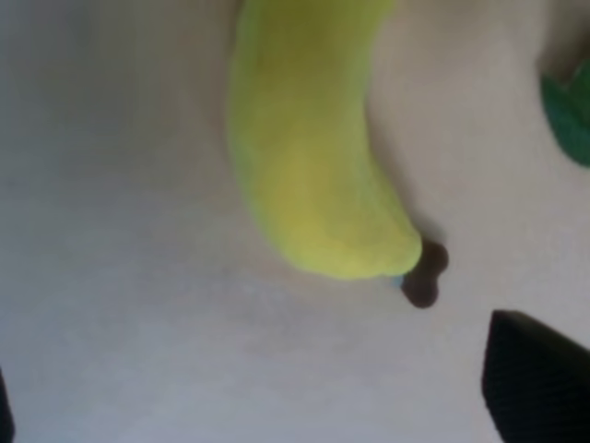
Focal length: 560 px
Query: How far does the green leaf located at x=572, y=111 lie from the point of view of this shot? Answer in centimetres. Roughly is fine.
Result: Around 22 cm.
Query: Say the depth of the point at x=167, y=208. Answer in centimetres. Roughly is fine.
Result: Around 23 cm.
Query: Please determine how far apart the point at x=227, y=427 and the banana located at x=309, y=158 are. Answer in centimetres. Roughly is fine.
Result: Around 14 cm.
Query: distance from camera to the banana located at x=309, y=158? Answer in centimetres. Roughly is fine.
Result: Around 18 cm.
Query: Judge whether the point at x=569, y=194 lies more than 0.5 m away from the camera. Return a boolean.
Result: False
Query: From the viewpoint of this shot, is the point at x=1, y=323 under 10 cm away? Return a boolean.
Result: False
